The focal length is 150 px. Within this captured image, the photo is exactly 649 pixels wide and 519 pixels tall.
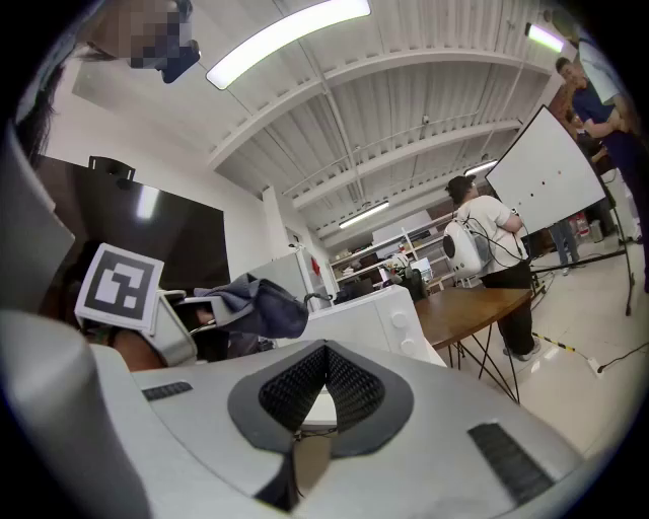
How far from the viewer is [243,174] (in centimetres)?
179.2

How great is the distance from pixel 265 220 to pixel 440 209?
4.80 m

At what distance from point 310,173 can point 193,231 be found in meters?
2.12

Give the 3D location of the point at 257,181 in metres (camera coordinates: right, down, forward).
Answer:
(-1.022, -1.168, 2.001)

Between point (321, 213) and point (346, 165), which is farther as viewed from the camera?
point (321, 213)

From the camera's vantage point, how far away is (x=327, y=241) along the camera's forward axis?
4.39m

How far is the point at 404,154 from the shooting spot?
2.11 m

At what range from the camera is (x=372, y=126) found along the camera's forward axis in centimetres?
166.2

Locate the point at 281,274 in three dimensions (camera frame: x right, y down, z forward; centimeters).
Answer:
(-35.7, 10.6, 118.6)

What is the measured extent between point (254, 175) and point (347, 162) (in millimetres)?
1468

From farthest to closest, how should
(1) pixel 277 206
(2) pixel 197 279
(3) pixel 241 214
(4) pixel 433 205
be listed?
(4) pixel 433 205 > (1) pixel 277 206 > (3) pixel 241 214 > (2) pixel 197 279

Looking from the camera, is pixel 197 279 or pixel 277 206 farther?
pixel 277 206

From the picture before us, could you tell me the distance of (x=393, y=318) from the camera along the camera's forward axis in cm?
36.5

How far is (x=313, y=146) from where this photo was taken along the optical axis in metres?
1.78

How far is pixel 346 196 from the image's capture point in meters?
3.14

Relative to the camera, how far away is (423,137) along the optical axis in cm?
197.2

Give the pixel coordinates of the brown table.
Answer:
[477,299]

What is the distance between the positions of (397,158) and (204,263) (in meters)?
2.90
